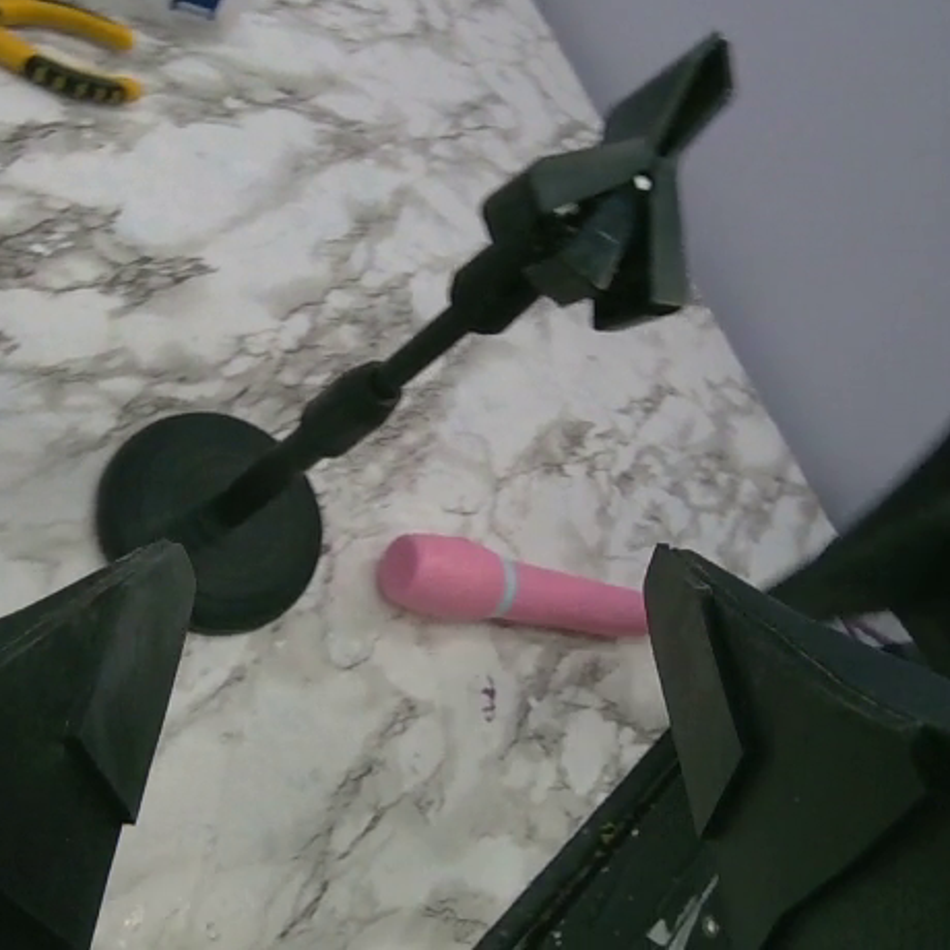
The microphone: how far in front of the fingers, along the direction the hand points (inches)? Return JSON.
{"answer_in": 5.6}
